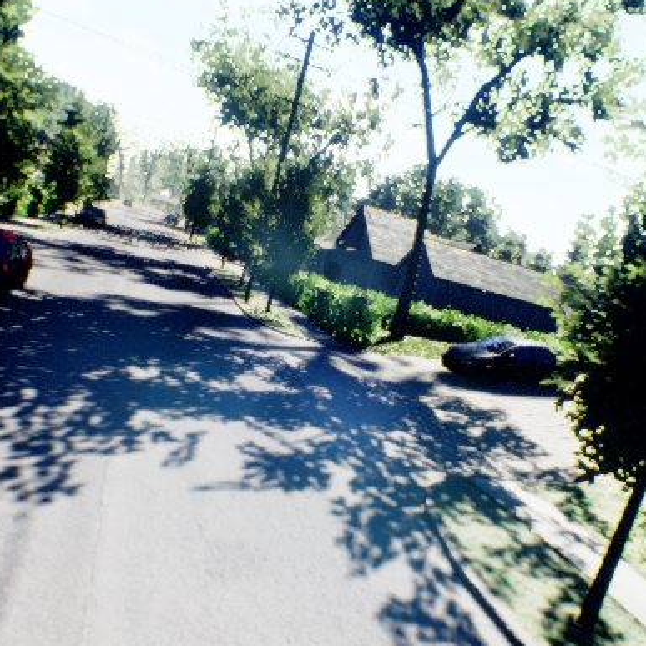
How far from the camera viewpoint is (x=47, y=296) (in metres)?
15.5

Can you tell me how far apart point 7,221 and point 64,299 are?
747 inches

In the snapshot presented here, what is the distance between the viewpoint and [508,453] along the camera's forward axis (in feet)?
40.9

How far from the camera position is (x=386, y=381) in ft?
54.7

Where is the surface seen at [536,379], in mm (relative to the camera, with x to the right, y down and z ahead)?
(7528, 2032, 19066)

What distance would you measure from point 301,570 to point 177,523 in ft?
5.04

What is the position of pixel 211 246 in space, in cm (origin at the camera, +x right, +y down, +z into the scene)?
(-1264, -856, 5988)

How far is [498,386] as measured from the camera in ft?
61.5

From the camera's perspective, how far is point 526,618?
6115 millimetres

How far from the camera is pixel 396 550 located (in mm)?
6973

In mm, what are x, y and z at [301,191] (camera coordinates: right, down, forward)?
(-904, -5324, 21738)

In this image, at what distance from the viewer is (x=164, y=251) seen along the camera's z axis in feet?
129

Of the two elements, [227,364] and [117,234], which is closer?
[227,364]

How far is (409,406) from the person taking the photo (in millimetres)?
14371

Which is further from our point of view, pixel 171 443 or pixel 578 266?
pixel 171 443

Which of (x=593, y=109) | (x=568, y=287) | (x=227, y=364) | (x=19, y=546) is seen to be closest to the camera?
(x=19, y=546)

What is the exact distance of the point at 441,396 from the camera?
16203 mm

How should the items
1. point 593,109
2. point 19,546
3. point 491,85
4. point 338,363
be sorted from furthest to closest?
1. point 491,85
2. point 593,109
3. point 338,363
4. point 19,546

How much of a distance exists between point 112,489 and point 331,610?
2997 mm

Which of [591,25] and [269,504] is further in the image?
[591,25]

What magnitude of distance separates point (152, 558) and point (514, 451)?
31.3 feet

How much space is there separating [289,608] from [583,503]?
25.4ft

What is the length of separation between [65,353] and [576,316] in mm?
9564
